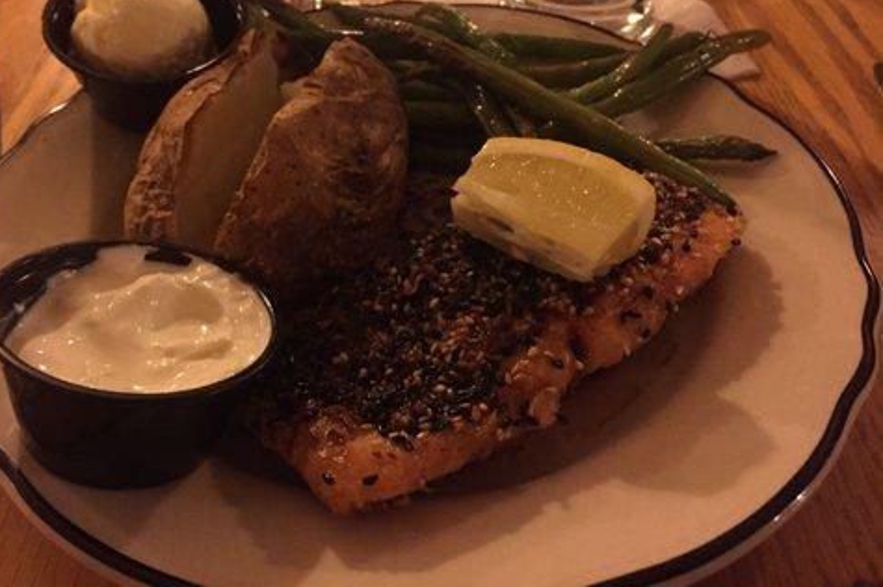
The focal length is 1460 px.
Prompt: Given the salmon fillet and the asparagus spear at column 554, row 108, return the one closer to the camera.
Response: the salmon fillet

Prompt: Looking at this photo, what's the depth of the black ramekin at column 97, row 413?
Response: ~35 cm

